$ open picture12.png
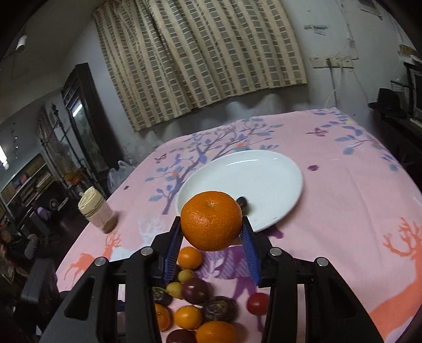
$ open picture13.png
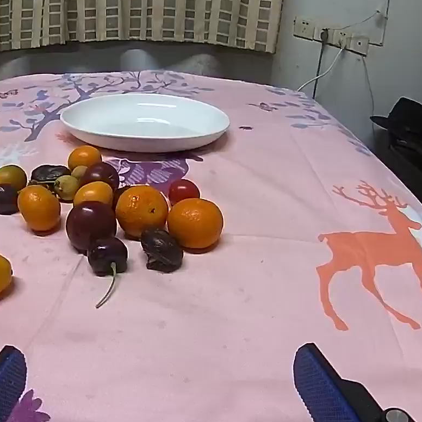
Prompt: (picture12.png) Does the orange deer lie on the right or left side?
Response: Left

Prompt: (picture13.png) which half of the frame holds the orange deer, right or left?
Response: Right

